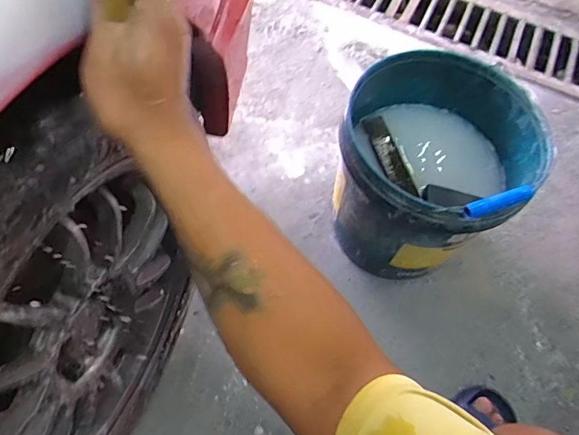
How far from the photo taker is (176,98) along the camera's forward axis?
0.329 m

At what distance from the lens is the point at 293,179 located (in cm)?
100.4

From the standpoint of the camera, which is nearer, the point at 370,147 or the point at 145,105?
the point at 145,105

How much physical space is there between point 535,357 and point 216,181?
80.7cm

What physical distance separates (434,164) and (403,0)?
30.80 inches

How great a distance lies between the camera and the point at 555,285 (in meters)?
0.983

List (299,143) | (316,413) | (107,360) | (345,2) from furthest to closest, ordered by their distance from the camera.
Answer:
(345,2) → (299,143) → (107,360) → (316,413)

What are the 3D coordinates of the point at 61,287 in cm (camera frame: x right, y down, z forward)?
(-23.1, 7.1, 47.4)

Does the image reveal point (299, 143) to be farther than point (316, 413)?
Yes

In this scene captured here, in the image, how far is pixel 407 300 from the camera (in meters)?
0.917

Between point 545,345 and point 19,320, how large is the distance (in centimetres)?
89.4

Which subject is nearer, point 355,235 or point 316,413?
point 316,413

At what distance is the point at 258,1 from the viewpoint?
1.307 m

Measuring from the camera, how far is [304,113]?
1140 millimetres

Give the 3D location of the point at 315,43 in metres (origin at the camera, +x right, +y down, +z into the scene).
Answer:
(0.068, -0.461, 1.242)

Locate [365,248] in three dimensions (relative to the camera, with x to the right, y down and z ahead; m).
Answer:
(0.138, 0.056, 0.850)

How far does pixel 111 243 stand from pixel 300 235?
519mm

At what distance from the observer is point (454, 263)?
97.6 centimetres

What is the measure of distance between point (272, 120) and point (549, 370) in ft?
2.517

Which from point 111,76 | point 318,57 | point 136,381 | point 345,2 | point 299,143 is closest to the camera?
point 111,76

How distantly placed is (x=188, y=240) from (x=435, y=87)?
0.745 meters

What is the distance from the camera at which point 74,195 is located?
39.1cm

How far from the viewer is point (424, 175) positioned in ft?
3.097
